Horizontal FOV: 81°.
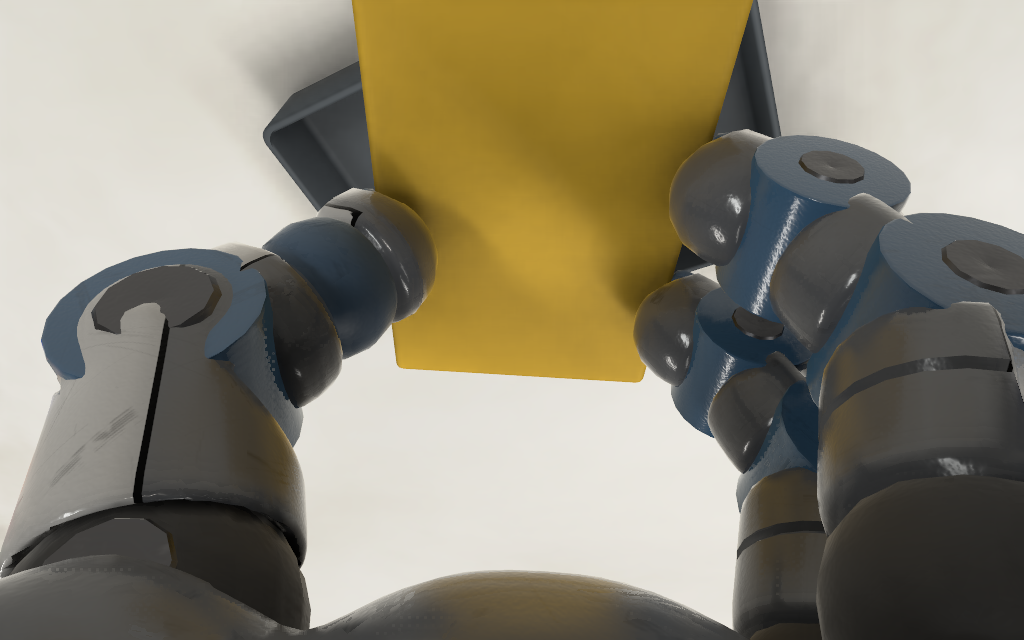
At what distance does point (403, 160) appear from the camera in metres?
0.108

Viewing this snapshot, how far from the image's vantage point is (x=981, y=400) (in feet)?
0.173

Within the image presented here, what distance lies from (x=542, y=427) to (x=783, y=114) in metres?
0.233

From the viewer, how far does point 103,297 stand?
7.7 cm

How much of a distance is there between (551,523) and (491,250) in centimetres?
40.0

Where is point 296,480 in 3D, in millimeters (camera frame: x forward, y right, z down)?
(72, -26, 19)

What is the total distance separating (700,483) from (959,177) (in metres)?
0.253

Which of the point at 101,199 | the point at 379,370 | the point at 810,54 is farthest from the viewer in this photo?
the point at 379,370

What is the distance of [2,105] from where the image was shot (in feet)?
0.864

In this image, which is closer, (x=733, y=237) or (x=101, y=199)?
(x=733, y=237)

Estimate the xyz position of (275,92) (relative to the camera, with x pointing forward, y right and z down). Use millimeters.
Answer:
(255, -100, -96)

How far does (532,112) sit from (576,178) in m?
0.015

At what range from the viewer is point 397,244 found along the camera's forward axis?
3.91 inches

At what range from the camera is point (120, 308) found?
0.075 m

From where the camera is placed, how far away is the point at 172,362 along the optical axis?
0.069 meters

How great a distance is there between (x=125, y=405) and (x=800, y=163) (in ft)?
0.298

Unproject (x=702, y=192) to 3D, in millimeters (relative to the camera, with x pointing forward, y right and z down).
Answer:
(92, 29, -19)

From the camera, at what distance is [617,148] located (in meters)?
0.105

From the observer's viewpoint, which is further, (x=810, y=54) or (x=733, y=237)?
(x=810, y=54)

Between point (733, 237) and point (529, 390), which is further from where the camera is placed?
point (529, 390)

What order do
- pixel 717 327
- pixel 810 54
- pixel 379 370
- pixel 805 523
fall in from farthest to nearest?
pixel 379 370 > pixel 810 54 > pixel 717 327 > pixel 805 523

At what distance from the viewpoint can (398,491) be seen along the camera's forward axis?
1.494 ft

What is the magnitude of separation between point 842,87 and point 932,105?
0.129 feet
